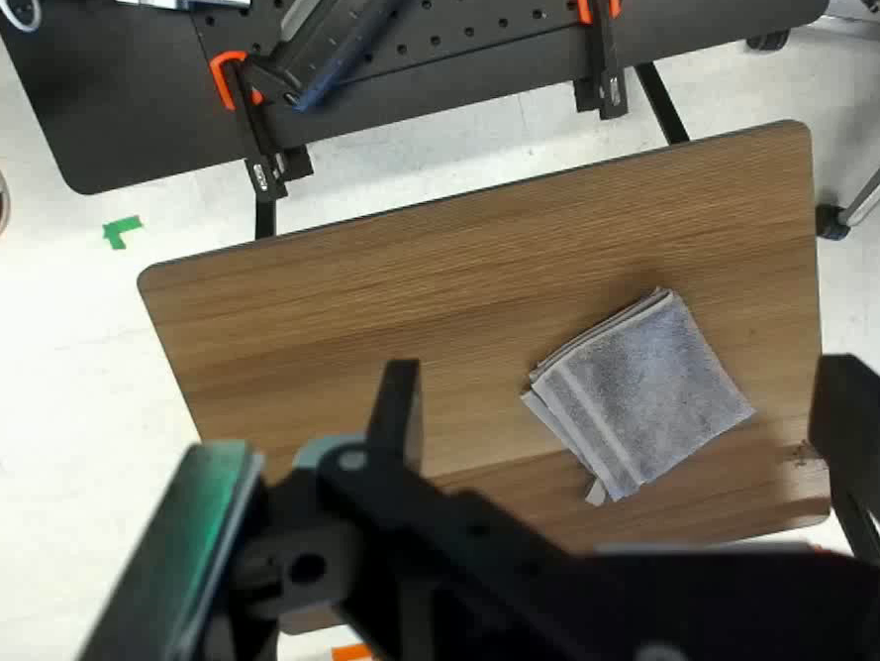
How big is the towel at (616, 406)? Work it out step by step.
Actual size ≈ 17.7 cm
Endpoints: (562, 442), (708, 347)
Size in the image = √((708 − 562)² + (442 − 347)²) = 174 px
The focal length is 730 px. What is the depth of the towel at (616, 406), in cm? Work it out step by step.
Depth = focal length × actual size / size in the image = 730 × 17.7 / 174 = 74.3 cm
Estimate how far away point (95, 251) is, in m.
1.406
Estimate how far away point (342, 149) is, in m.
1.381
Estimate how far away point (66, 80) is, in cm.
57.0
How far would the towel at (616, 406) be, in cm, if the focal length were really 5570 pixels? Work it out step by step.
Depth = focal length × actual size / size in the image = 5570 × 17.7 / 174 = 566.6 cm
